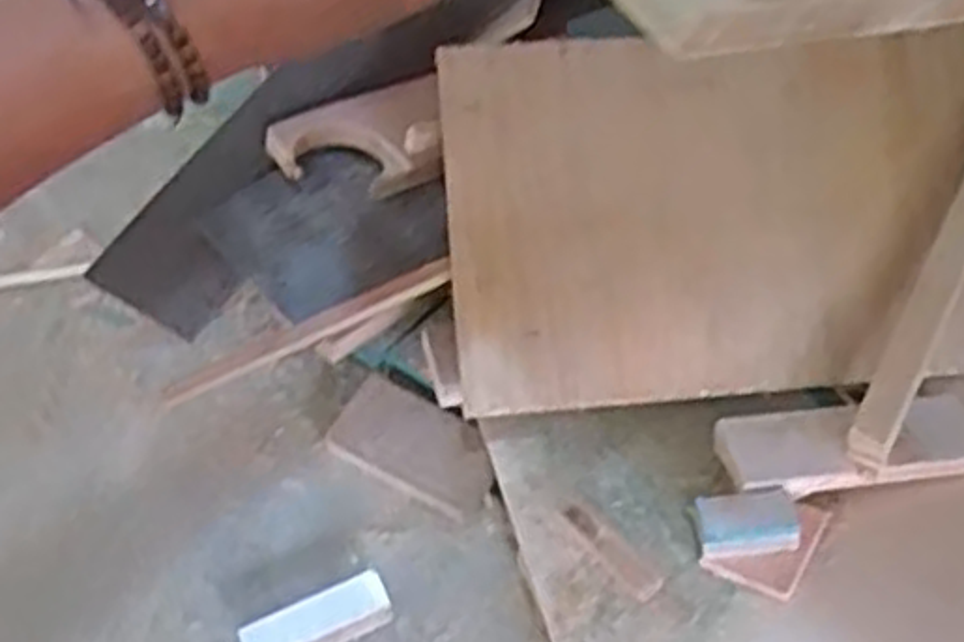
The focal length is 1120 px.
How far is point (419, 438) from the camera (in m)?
0.70
